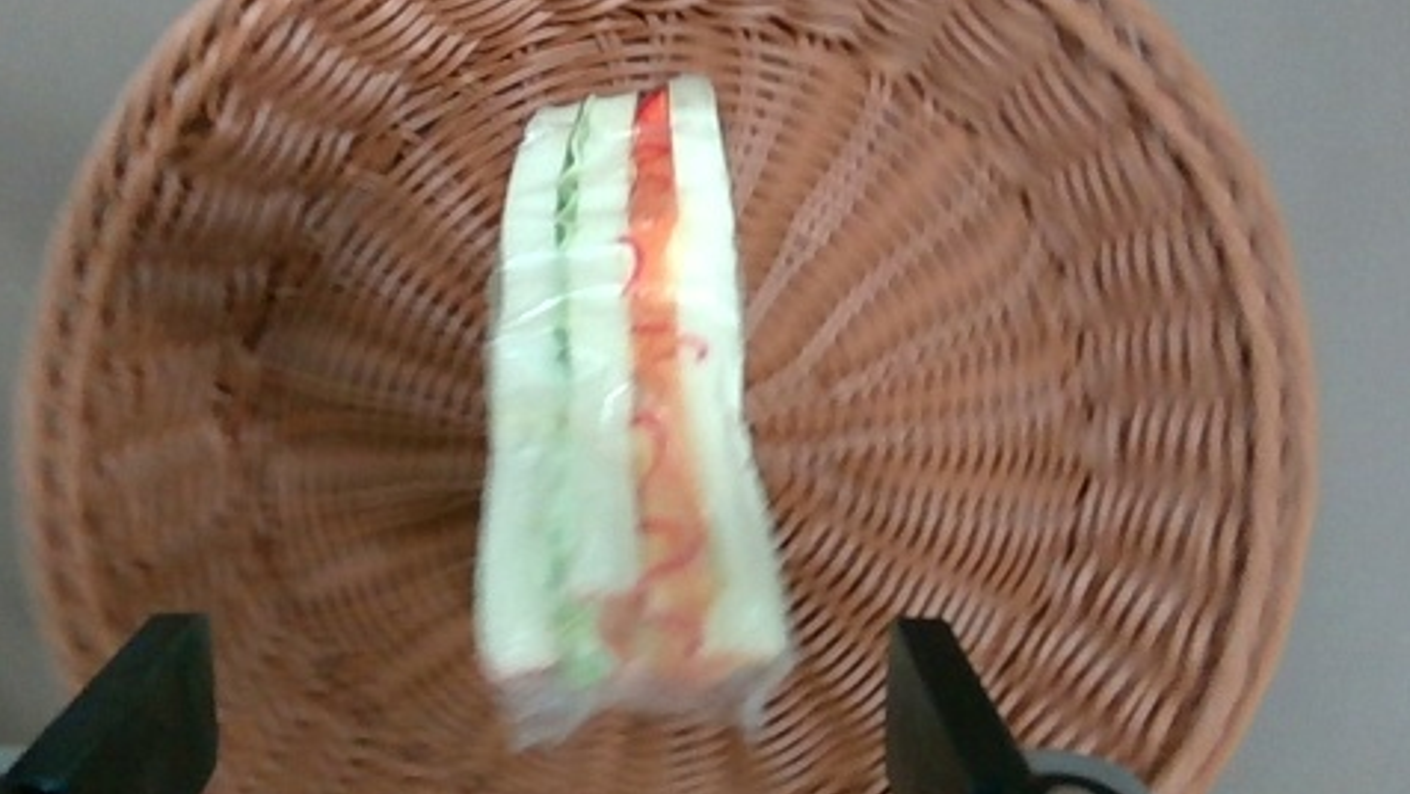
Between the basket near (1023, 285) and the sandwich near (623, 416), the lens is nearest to the sandwich.
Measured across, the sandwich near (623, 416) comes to 47 millimetres.
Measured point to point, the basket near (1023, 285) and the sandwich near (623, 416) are 139 millimetres apart.
